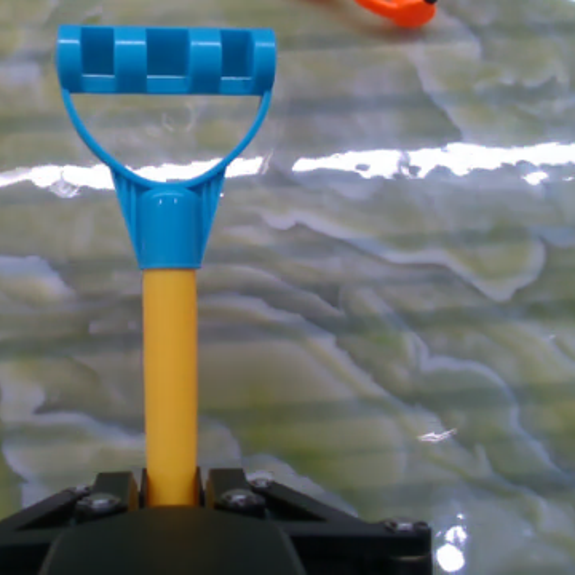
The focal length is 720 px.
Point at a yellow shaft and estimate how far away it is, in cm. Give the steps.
Position in the image: (170, 285)
Opposite edges: (146, 388), (197, 388)
Span in pixels = 197 - 146 = 51 px
Actual span ≈ 1.1 cm
Distance from the camera = focal length · actual span / span in pixels = 720 · 1.1 / 51 = 15.5 cm
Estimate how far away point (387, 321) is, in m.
0.349
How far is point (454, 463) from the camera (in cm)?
32.9
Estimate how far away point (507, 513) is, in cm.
32.4
